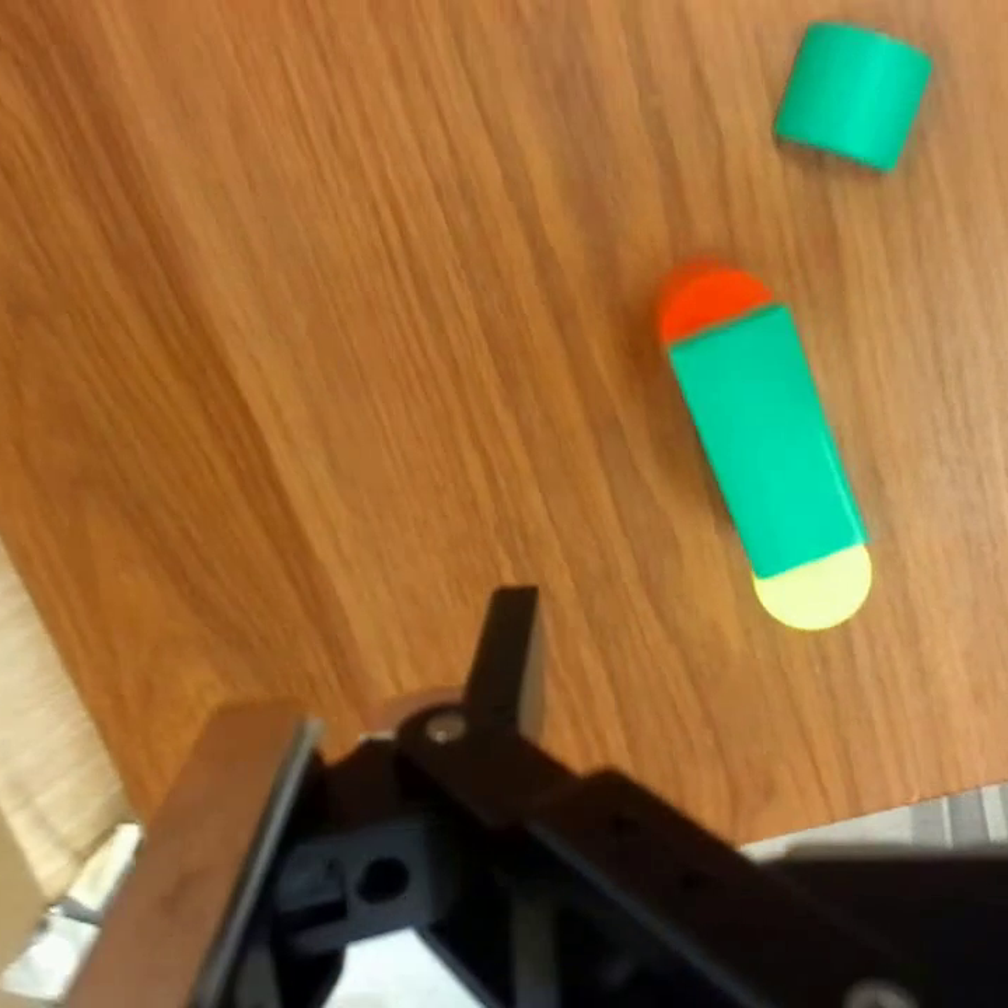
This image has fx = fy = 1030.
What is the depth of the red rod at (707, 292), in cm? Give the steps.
True span ≈ 3.2 cm
Edges: (656, 314), (751, 275)
Span in pixels = √((751 − 656)² + (314 − 275)²) = 103 px
Distance from the camera = focal length × true span / span in pixels = 1030 × 3.2 / 103 = 32.0 cm
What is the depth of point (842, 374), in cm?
32.6
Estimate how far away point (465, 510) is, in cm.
34.2
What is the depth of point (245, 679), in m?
0.362
